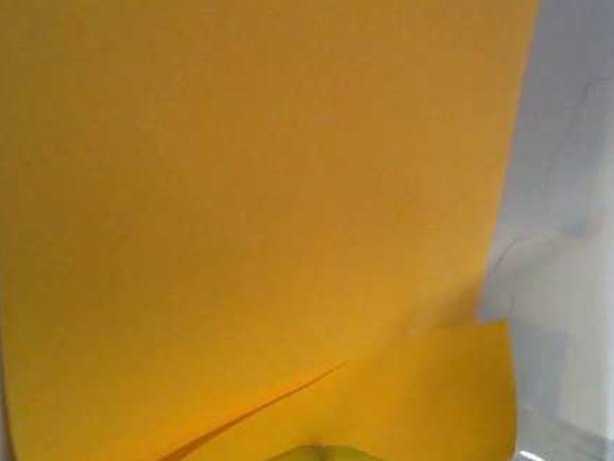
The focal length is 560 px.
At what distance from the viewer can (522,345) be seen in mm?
164

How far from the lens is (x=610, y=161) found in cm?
19.2

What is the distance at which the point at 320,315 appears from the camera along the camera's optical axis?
0.087m

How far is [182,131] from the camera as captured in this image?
0.061 metres

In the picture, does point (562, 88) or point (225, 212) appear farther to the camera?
point (562, 88)

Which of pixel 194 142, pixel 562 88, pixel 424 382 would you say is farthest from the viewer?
pixel 562 88

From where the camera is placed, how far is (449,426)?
11.6 cm

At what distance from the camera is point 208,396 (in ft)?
0.238

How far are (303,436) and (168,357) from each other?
0.107 ft

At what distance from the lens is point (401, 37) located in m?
0.087

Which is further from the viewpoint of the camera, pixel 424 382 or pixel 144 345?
pixel 424 382

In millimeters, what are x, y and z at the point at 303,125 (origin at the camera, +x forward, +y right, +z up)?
(75, 0, 14)

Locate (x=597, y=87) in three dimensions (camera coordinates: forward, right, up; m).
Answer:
(0.163, 0.085, 0.041)

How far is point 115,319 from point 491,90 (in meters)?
0.087

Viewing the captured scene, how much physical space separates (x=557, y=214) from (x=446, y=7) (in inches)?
3.53

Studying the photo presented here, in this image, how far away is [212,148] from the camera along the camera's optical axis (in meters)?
0.065

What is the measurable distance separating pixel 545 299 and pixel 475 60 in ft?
0.308
